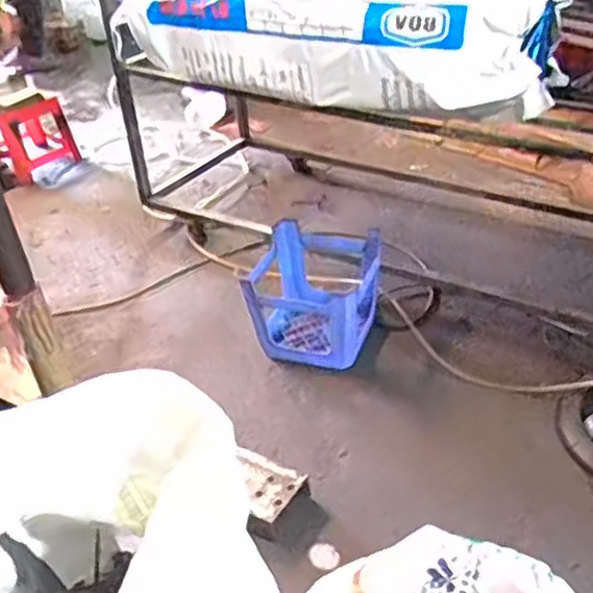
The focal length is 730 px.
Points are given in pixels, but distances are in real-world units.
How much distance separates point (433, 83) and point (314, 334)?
0.68 metres

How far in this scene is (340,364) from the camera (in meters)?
1.78

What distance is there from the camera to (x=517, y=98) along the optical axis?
1618mm

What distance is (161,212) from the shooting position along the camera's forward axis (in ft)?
7.61

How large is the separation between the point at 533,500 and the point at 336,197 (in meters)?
1.41

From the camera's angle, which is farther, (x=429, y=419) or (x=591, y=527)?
(x=429, y=419)

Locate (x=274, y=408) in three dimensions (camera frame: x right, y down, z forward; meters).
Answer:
(-0.050, 0.258, 1.682)

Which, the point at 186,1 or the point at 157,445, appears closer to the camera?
the point at 157,445

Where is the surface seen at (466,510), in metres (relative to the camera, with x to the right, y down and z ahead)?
(0.353, 0.445, 1.485)

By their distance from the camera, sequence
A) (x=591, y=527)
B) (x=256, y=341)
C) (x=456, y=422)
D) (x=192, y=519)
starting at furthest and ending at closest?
1. (x=256, y=341)
2. (x=456, y=422)
3. (x=591, y=527)
4. (x=192, y=519)

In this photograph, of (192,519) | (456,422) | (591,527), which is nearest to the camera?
(192,519)

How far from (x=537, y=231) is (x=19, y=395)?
4.932 ft

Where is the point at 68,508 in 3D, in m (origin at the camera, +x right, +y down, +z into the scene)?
(-0.296, 0.276, 0.960)

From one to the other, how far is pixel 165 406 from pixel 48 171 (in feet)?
6.87

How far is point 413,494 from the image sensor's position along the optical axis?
4.970 feet

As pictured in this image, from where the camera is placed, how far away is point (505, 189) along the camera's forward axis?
8.506 ft

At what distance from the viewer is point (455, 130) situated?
1661 millimetres

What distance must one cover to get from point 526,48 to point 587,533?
975mm

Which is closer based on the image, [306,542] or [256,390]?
[306,542]

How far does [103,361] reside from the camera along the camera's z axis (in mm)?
1916

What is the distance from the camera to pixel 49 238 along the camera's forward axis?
2.40 metres

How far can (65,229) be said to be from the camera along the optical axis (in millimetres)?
2441

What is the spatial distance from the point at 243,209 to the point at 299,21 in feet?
3.15
